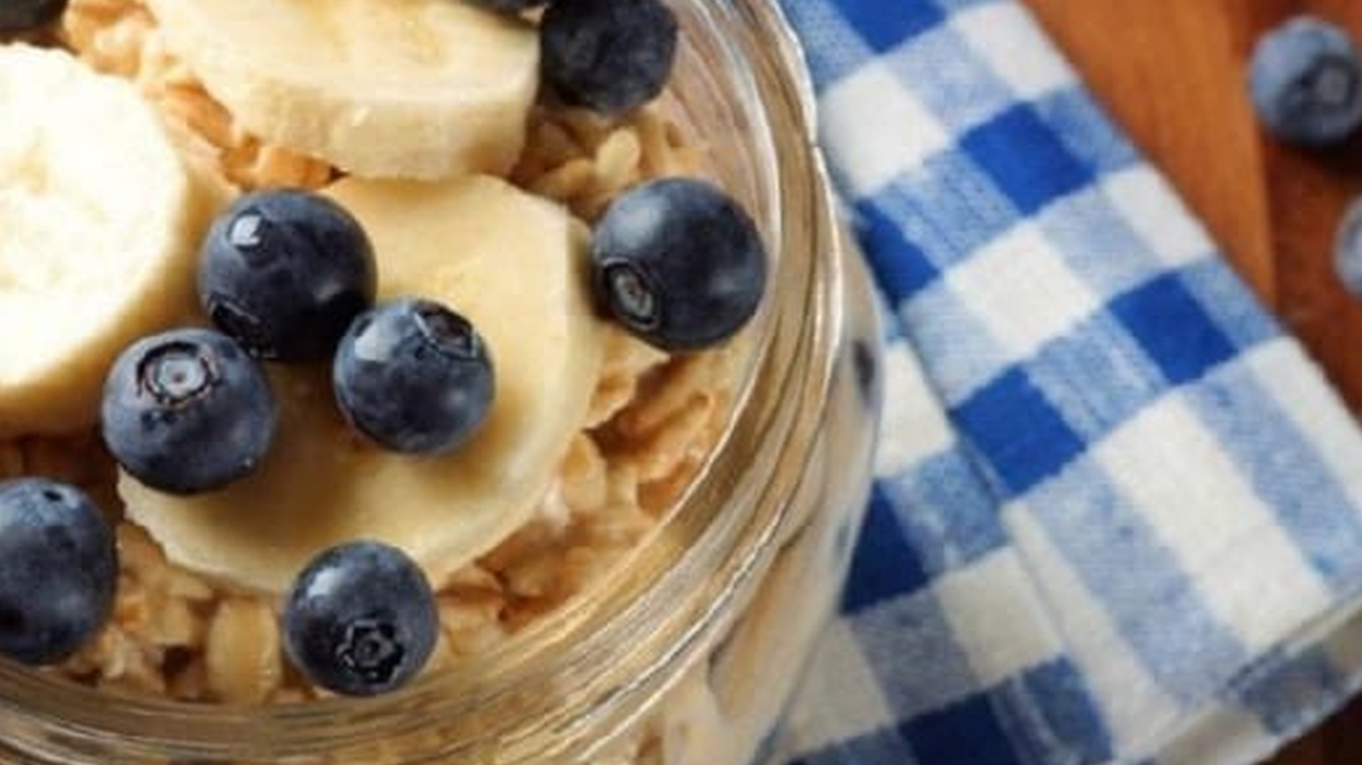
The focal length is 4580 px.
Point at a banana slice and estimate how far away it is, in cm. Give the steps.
Pixel: (385, 487)
Endpoints: (237, 582), (579, 224)
Apparent size = sqrt((579 - 237)^2 + (582 - 224)^2) = 495 px
Actual size ≈ 3.6 cm
Distance = focal length * actual size / apparent size = 4580 * 3.6 / 495 = 33.3 cm
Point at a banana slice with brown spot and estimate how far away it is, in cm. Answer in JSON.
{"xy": [329, 30], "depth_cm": 34.2}
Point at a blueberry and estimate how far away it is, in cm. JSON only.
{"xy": [24, 569], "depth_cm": 32.0}
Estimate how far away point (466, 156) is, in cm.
34.2
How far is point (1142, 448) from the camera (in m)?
0.468
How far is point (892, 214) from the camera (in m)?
0.473
